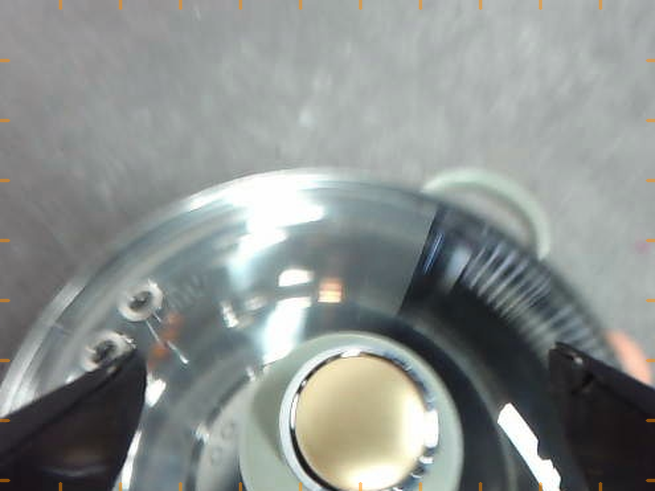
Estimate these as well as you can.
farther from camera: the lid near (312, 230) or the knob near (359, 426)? The lid
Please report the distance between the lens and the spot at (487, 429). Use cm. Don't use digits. Thirty-one centimetres
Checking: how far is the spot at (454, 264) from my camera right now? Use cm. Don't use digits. Twenty-eight centimetres
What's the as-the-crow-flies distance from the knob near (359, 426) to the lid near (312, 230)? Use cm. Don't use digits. Twelve centimetres
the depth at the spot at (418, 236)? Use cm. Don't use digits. Twenty-eight centimetres
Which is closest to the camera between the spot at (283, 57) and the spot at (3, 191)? The spot at (3, 191)
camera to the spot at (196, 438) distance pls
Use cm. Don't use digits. Thirty-one centimetres
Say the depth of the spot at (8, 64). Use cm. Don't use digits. Forty-seven centimetres
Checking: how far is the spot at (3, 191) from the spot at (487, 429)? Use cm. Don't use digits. Thirty-five centimetres
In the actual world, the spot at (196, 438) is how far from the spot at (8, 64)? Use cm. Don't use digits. Thirty-four centimetres
